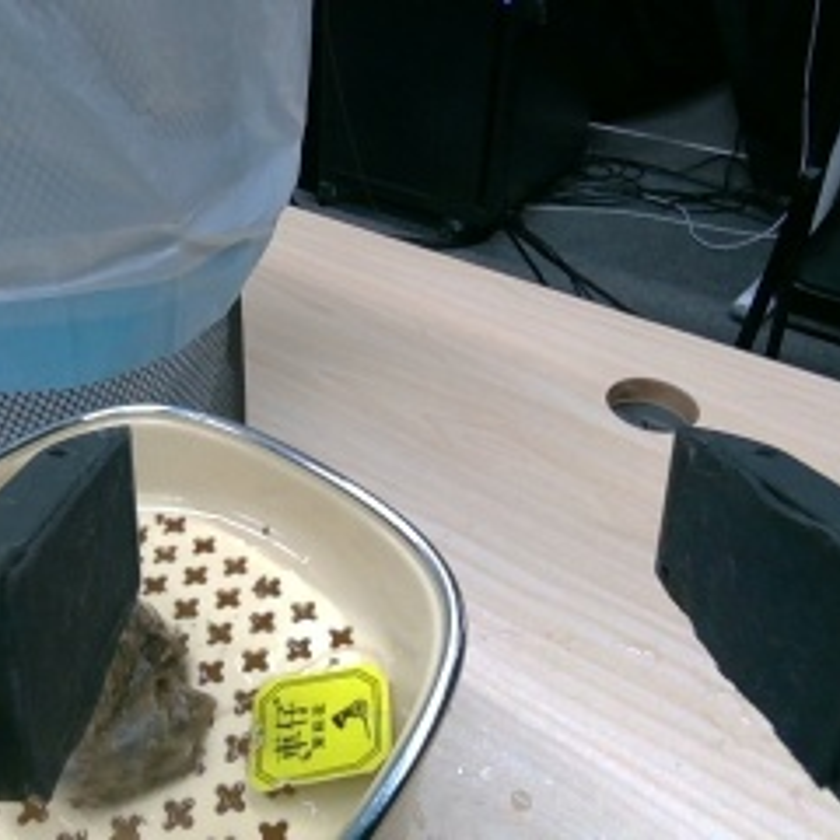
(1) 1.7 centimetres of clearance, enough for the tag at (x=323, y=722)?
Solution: No
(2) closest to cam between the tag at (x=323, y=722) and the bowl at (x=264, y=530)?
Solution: The tag
